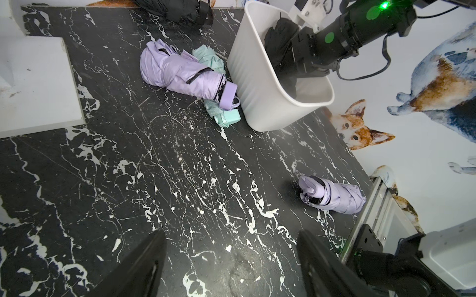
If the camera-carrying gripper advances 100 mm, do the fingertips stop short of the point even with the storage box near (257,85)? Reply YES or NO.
YES.

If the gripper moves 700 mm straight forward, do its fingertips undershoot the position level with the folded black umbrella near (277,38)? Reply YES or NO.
NO.

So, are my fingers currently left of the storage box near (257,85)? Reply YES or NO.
YES.

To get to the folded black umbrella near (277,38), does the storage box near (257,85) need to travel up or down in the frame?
Up.

